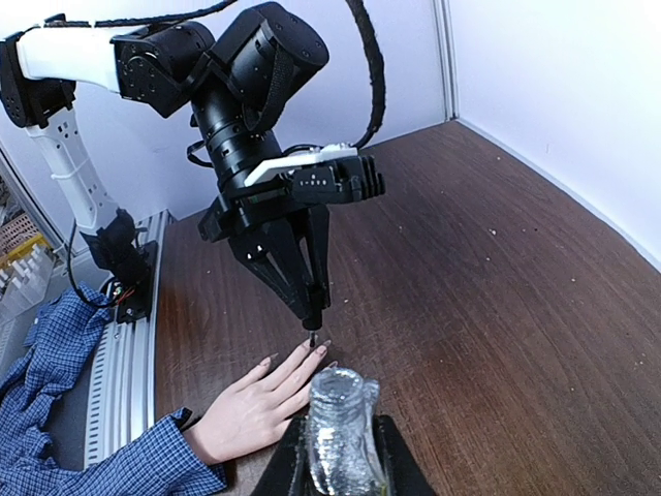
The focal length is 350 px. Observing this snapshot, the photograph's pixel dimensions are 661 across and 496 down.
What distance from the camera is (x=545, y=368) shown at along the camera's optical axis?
0.318 meters

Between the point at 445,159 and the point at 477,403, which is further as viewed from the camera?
the point at 445,159

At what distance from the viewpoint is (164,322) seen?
0.490 meters

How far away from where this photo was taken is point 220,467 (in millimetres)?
312

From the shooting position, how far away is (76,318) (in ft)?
1.553

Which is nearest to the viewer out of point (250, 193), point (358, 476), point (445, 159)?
point (358, 476)

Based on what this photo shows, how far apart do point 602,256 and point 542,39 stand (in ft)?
1.191

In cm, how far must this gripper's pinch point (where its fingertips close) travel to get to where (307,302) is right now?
16.6

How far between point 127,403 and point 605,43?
0.838 meters

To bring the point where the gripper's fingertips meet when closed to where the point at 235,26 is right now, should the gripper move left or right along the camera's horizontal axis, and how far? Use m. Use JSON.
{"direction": "left", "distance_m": 0.070}

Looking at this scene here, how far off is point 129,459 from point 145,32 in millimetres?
410

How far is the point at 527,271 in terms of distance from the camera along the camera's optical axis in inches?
16.40

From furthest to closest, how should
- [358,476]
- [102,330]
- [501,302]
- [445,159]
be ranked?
[445,159], [102,330], [501,302], [358,476]

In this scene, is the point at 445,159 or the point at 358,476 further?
the point at 445,159

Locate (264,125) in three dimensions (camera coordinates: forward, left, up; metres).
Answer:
(0.247, 0.052, 0.089)

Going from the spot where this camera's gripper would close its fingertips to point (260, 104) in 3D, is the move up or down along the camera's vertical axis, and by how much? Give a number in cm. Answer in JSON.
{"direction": "up", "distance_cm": 15.6}

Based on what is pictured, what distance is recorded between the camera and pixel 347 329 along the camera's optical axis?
421 mm

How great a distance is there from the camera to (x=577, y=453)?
24.2 cm

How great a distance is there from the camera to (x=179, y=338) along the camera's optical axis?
463 mm

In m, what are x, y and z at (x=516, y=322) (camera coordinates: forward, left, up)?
(0.368, -0.213, -0.091)

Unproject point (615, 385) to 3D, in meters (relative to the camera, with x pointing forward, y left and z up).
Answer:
(0.274, -0.302, -0.152)

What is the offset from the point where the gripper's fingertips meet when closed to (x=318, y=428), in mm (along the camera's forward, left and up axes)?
(-19, 6, 13)

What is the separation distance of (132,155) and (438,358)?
0.693 m

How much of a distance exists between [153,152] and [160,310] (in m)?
0.354

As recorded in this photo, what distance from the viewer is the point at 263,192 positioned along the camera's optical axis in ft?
0.779

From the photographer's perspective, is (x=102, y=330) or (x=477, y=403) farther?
(x=102, y=330)

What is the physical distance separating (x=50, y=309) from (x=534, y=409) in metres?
0.848
